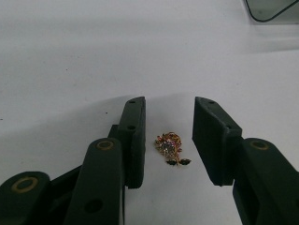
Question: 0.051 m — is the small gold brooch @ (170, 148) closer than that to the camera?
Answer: no

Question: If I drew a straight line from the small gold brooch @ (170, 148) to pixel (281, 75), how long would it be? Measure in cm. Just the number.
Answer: 12.0

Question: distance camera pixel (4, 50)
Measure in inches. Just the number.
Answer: 3.9

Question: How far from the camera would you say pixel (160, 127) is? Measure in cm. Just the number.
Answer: 11.7

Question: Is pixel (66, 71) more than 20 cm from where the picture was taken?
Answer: no

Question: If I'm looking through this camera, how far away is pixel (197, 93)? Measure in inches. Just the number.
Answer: 5.1

